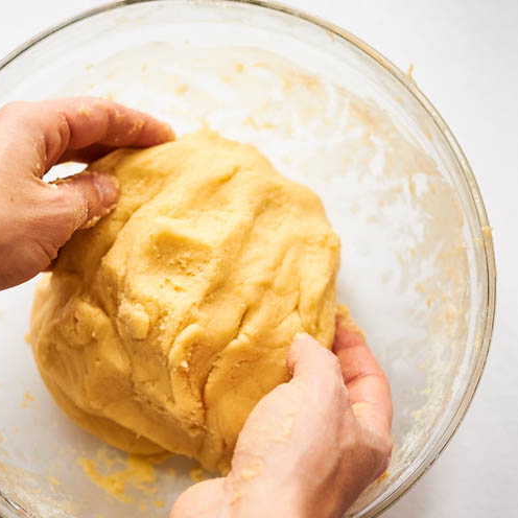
The yellow cookie dough @ column 185, row 299 is approximately 6 inches in width.
From the viewpoint of this photo, the yellow cookie dough @ column 185, row 299 is 15 inches away.
